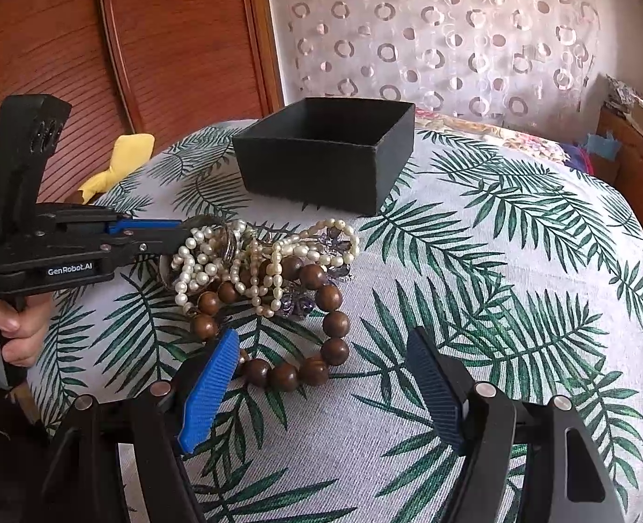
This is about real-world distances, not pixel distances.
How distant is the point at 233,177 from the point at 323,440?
261 mm

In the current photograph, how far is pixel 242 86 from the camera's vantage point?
110.2cm

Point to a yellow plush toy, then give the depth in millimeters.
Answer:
(119, 162), 516 millimeters

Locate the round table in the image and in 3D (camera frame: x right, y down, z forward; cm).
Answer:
[512, 269], at (12.4, 0.6, 15.7)

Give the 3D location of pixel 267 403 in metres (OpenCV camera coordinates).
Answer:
(-0.026, 0.067, 0.122)

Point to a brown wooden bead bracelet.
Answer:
(337,324)

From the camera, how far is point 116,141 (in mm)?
494

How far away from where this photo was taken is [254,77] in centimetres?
114.9

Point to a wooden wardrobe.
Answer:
[91,36]

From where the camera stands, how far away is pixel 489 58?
1.275 m

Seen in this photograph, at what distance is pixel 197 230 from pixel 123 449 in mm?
149

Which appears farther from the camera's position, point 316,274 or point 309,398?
point 316,274

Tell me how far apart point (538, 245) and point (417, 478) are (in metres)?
0.177

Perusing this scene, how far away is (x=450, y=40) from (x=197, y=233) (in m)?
2.049

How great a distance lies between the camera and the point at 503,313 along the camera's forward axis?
138 millimetres

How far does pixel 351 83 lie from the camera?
6.113ft

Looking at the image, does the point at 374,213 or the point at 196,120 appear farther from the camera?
the point at 196,120

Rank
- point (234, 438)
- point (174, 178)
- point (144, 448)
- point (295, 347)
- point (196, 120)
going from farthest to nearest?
point (196, 120), point (174, 178), point (295, 347), point (234, 438), point (144, 448)

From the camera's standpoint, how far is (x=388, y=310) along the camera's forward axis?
0.152 meters

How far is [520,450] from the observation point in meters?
0.084

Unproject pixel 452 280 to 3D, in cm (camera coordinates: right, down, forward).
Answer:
(7.8, 1.2, 16.0)
